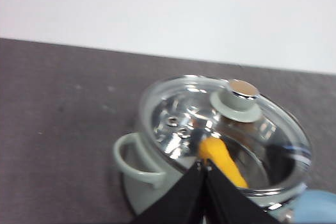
<question>Needed: the hand-frame displacement taking the fingertips to the steamer seen at x=149, y=193. [m]</question>
<answer>left 0.06 metres, then down 0.14 metres, then forward 0.17 metres</answer>
<question>Current distance from fingertips to the corn seen at x=222, y=158 in m?</question>
<answer>around 0.27 metres</answer>
